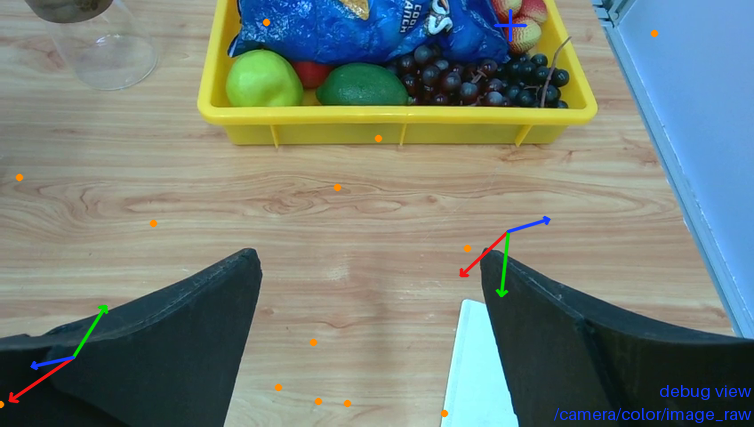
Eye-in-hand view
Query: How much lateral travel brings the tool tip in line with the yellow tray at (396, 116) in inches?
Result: right: 1.0 in
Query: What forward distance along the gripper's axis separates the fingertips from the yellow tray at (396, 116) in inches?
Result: about 8.0 in
